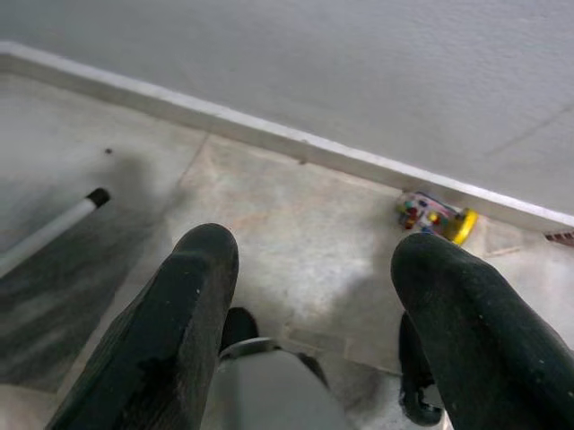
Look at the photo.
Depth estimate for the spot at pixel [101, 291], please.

60.5 cm.

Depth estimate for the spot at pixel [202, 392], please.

7.0 cm.

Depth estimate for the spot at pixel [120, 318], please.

6.2 cm.

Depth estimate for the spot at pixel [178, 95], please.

57.3 cm.

